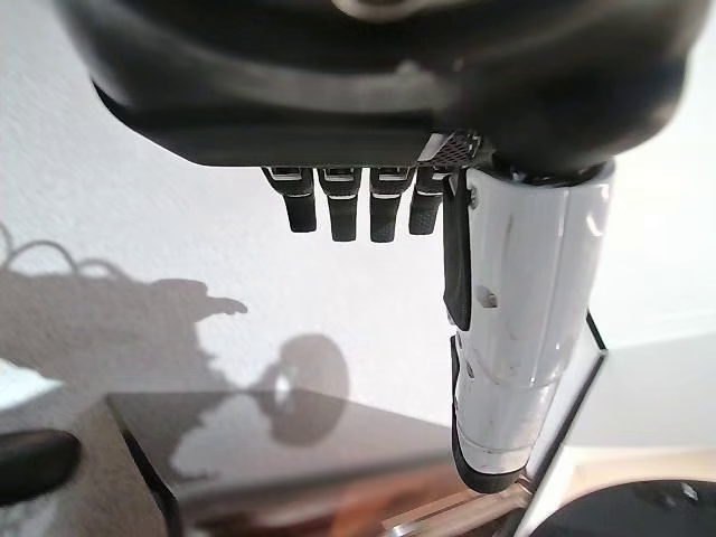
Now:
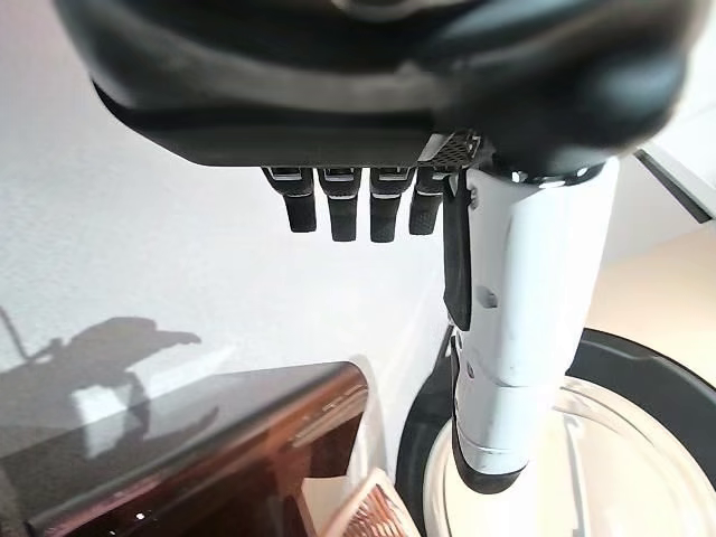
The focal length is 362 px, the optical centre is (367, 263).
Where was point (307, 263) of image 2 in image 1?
[423, 311]
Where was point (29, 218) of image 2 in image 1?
[216, 184]
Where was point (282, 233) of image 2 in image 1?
[409, 272]
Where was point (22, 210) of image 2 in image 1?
[213, 176]
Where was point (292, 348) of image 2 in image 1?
[386, 394]
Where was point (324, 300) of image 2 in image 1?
[430, 356]
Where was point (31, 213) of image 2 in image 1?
[219, 180]
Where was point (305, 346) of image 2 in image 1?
[399, 398]
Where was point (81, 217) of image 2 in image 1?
[253, 198]
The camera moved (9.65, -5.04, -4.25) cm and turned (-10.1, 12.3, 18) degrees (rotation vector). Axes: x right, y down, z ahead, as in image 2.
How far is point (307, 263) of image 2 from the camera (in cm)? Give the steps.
In image 1: (423, 311)
Lens distortion: small
Corrected for the turn = (423, 311) rotated by (10.1, -12.3, -18) degrees = (348, 240)
Parallax in x = 348 - 307 = 41 px
Pixels from centre = 348 - 367 = -19 px
Depth = (focal length × move right - pixels from centre × move ahead) / parallax = (362 × 9.65 - (-19) × (-4.25)) / 41 = (3493.3 - 80.75) / 41 = 3412.55 / 41 = 83.2 cm
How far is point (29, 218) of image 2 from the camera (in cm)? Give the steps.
In image 1: (216, 184)
Lens distortion: small
Corrected for the turn = (216, 184) rotated by (10.1, -12.3, -18) degrees = (72, 174)
Parallax in y = 174 - 218 = -44 px
Pixels from centre = 174 - 263 = -89 px
Depth = (focal length × move down - pixels from centre × move ahead) / parallax = (362 × (-5.04) - (-89) × (-4.25)) / (-44) = (-1824.48 - 378.25) / (-44) = -2202.73 / (-44) = 50.1 cm
